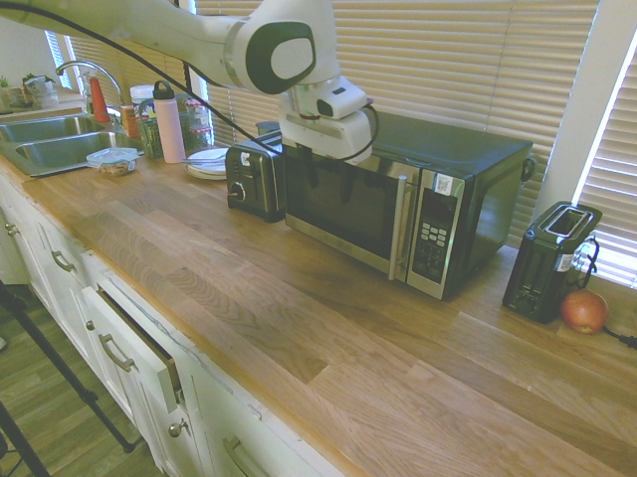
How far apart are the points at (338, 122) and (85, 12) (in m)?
0.329
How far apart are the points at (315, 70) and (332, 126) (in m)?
0.088
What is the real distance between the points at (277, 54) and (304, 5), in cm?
8.2
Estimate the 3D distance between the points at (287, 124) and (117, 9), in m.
0.364
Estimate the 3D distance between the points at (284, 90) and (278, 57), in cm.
4.7
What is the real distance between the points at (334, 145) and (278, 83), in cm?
15.1
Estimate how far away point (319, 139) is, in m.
0.646
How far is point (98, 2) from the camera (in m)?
0.341
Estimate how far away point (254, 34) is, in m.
0.470
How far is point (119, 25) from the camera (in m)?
0.382
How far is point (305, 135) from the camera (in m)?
0.674
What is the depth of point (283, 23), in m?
0.483
